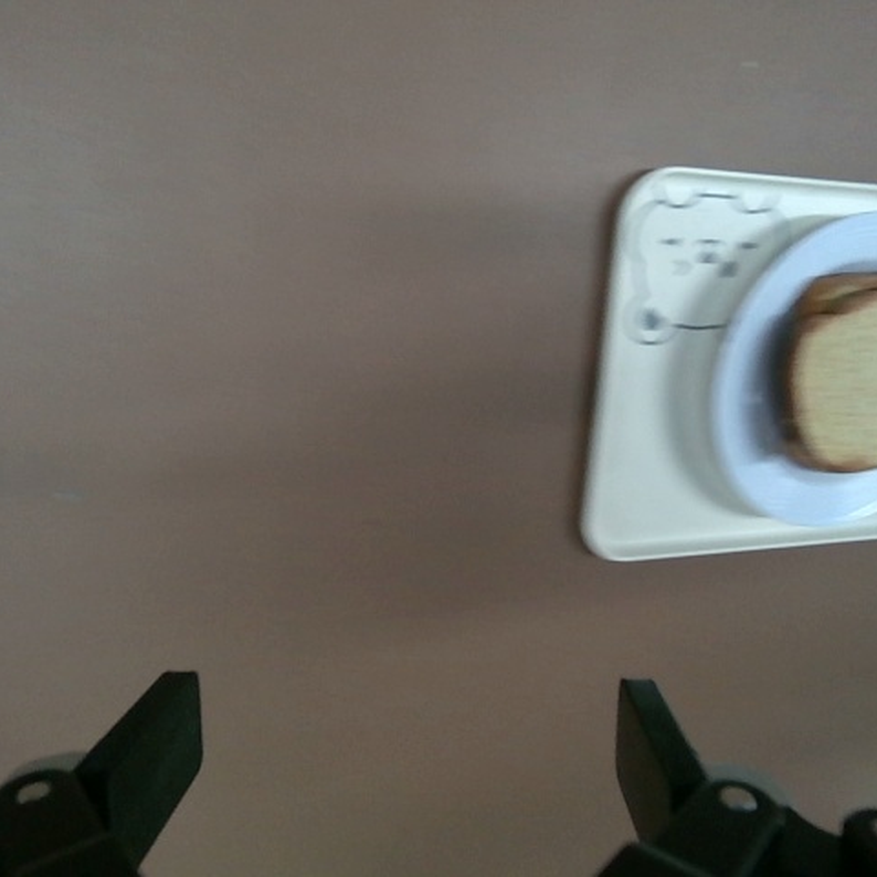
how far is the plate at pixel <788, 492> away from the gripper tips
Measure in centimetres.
43.2
